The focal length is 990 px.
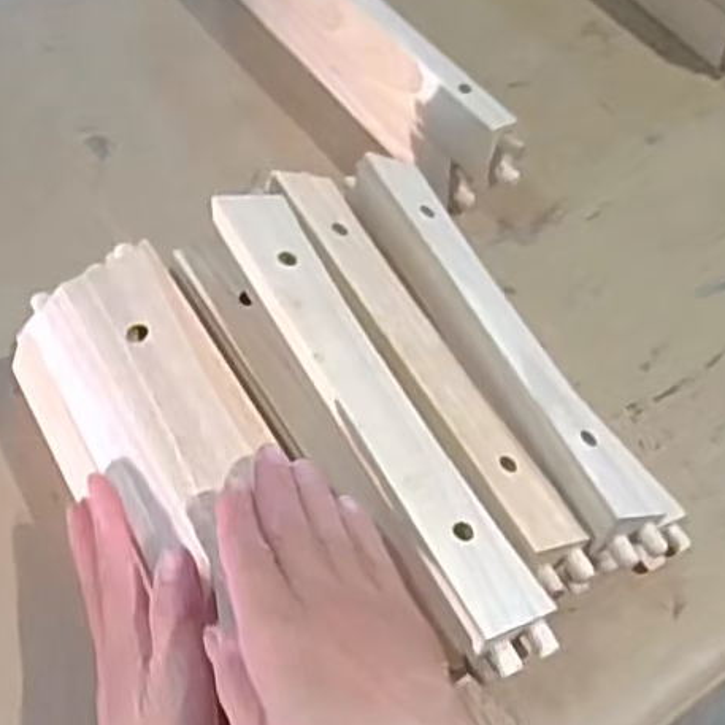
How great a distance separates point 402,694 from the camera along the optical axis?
0.330 meters

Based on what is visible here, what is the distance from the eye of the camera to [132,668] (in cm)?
39.1

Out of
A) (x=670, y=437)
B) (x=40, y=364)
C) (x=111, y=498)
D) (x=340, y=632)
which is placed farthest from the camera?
(x=670, y=437)

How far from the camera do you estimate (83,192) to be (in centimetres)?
64.3

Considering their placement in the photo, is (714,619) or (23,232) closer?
(714,619)

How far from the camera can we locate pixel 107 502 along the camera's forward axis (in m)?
0.441

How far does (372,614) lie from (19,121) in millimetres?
469

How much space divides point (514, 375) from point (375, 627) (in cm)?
16.9

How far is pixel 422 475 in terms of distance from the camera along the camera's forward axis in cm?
42.6

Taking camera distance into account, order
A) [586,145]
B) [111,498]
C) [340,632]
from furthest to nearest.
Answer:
[586,145], [111,498], [340,632]

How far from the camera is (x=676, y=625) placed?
0.509m

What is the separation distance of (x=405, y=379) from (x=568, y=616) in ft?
0.510

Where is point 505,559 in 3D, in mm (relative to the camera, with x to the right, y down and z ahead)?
(60, 83, 415)

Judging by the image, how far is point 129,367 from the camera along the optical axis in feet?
1.491

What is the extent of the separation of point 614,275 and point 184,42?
1.166 feet

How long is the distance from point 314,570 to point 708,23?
0.566 m

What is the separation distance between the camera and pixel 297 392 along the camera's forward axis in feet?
1.551

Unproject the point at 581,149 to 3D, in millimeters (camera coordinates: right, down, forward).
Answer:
(152, -147, 687)

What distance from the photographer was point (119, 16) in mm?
733

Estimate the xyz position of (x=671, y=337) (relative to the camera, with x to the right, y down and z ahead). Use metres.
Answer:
(0.192, -0.016, 0.612)

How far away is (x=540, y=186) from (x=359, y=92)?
14.0 cm

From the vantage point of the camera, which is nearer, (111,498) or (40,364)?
(111,498)
